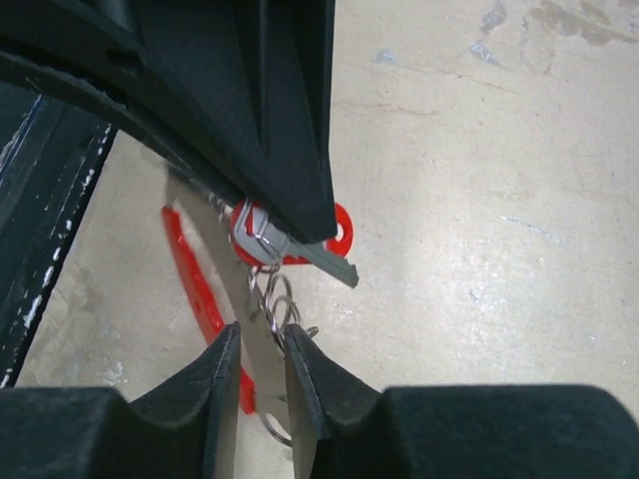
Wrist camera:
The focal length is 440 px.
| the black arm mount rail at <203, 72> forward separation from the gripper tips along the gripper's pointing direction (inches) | 1.1 |
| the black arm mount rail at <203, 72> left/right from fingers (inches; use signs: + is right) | -0.6 |
